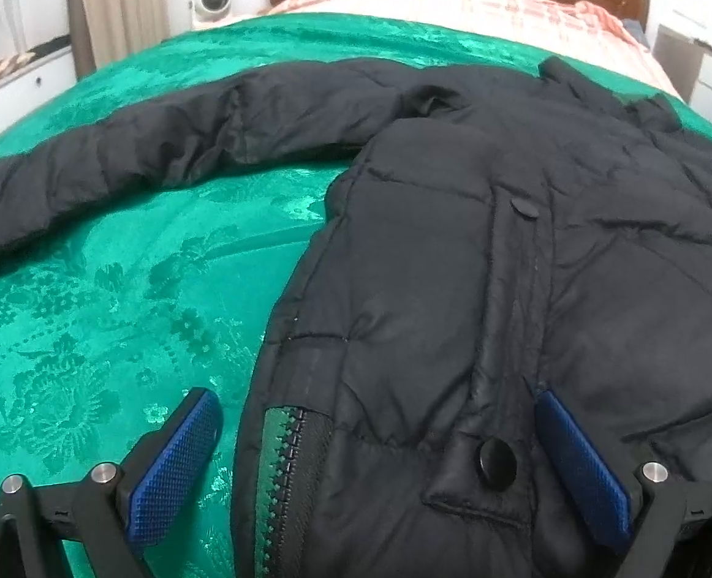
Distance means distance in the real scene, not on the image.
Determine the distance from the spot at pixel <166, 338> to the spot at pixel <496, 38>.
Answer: 99.1 centimetres
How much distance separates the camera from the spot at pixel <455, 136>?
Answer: 17.7 centimetres
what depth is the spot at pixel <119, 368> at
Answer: 11.4 centimetres
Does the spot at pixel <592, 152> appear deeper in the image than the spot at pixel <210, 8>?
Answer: no
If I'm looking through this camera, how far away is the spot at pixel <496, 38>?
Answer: 75.5 centimetres
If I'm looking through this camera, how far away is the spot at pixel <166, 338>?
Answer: 12.4 centimetres
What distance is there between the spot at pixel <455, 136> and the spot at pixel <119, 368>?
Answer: 18.1 centimetres
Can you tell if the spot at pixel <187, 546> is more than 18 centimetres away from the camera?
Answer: no
